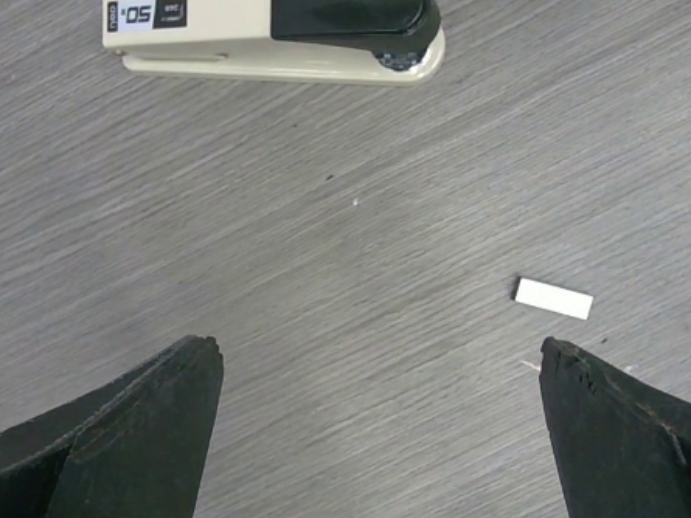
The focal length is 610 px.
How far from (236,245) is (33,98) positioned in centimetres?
12.4

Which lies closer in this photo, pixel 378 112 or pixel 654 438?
pixel 654 438

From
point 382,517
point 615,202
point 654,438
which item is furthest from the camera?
point 382,517

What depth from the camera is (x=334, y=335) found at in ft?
1.001

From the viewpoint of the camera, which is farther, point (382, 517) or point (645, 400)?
point (382, 517)

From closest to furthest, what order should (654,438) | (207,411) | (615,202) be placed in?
1. (654,438)
2. (207,411)
3. (615,202)

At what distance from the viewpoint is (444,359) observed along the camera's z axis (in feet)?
0.984

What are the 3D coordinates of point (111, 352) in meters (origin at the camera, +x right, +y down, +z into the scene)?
(-0.119, 0.048, 0.318)

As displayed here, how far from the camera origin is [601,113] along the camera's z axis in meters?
0.284

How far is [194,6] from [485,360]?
0.207 m

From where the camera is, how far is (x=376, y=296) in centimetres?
30.2

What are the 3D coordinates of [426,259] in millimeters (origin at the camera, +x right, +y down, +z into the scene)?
(40, 0, 298)

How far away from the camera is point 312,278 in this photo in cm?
30.4

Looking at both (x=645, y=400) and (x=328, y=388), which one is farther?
(x=328, y=388)

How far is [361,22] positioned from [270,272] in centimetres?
12.7

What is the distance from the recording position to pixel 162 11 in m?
0.263

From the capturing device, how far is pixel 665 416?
89 millimetres

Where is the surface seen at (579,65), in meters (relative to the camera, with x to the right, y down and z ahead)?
(0.112, -0.092, 0.284)

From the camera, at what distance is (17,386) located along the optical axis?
32.4 centimetres

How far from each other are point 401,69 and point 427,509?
21.8cm

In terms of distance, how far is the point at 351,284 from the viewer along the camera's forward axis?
0.992 ft

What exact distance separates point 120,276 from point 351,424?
0.453ft

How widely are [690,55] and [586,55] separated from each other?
0.162 feet
